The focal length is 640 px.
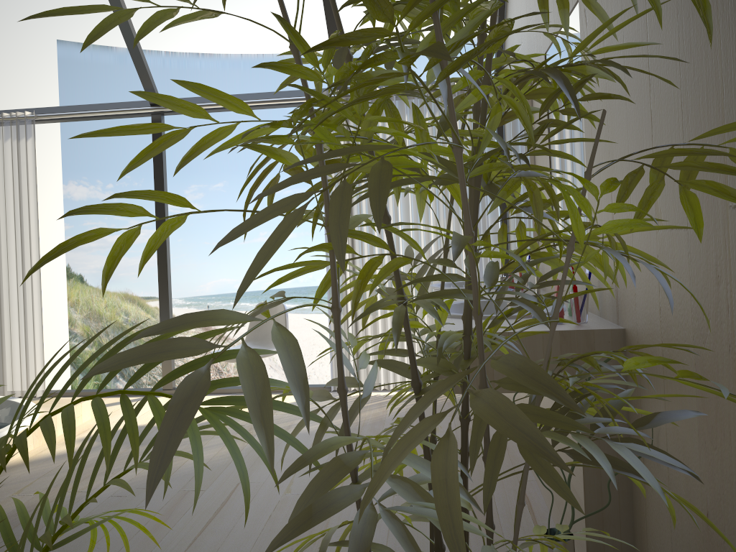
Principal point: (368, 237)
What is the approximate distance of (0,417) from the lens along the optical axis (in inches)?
157

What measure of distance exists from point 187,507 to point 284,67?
2428mm

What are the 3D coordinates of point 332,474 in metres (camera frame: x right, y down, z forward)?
(-0.03, 0.22, 0.59)

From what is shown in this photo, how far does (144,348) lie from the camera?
0.51 meters

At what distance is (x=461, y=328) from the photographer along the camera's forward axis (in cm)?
195

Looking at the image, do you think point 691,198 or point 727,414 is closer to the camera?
point 691,198

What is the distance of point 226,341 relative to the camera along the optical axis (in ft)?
48.0

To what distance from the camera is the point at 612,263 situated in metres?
1.90

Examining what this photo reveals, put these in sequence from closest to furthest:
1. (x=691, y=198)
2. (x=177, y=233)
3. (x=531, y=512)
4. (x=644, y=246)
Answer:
(x=691, y=198) < (x=644, y=246) < (x=531, y=512) < (x=177, y=233)

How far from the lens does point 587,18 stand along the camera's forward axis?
2055 millimetres

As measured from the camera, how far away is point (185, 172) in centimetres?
1444

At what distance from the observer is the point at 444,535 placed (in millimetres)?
404

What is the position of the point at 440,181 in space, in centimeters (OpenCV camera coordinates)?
(8, -6, 71)

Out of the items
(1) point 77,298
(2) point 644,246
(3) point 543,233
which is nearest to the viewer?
(3) point 543,233

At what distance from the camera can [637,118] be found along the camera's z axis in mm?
1616

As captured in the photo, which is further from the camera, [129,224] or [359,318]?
[129,224]

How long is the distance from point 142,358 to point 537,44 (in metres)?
2.84

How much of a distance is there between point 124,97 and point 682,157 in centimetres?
1426

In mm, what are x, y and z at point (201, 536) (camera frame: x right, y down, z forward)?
(-609, 1093, 2328)

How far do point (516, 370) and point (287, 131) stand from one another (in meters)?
14.8

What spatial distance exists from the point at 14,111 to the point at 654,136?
4.72 metres

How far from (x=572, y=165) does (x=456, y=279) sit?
72.5 inches

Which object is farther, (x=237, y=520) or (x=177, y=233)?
(x=177, y=233)
